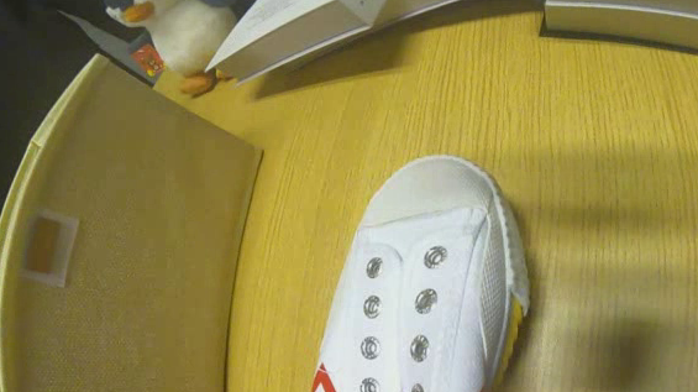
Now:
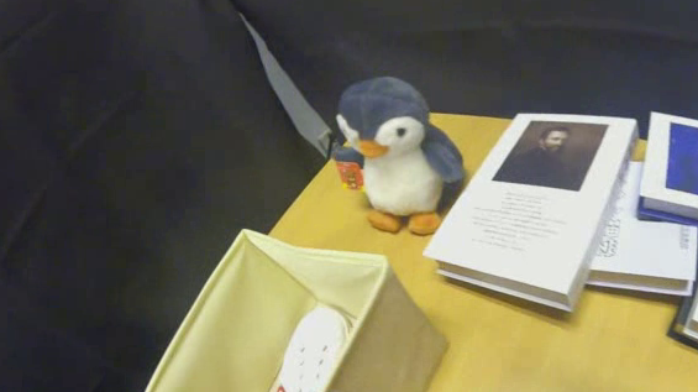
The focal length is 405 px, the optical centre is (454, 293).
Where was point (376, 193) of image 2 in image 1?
[169, 57]
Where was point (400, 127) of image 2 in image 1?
out of view
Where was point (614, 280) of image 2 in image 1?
out of view
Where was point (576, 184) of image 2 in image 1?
out of view
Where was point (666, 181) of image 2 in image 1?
out of view
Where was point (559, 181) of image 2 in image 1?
out of view
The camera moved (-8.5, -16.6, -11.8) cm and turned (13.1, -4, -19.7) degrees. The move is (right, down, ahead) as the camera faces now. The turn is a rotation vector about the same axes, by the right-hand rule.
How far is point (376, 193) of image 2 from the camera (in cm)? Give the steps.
In image 1: (169, 57)
Lens distortion: too large to triangulate
Estimated depth ≈ 49.6 cm
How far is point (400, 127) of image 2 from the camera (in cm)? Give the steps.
In image 1: out of view, so can't triangulate
Estimated depth ≈ 38.7 cm
